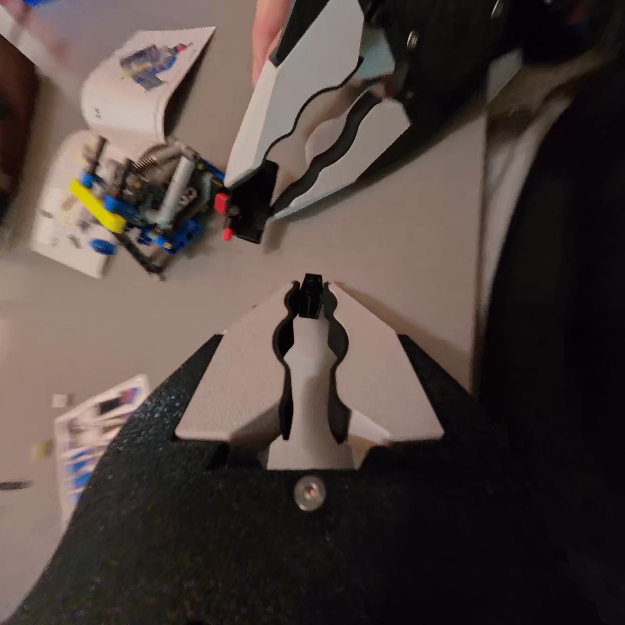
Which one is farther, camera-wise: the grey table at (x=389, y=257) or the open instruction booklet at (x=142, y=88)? open instruction booklet
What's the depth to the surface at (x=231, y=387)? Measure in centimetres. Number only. 7.6
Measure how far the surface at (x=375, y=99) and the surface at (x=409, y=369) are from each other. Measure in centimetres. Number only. 14.4
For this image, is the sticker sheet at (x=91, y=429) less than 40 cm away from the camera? yes
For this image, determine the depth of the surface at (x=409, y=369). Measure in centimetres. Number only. 8.2
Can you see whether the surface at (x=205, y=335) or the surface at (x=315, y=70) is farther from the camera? surface at (x=205, y=335)
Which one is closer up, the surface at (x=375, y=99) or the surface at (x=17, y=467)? surface at (x=375, y=99)
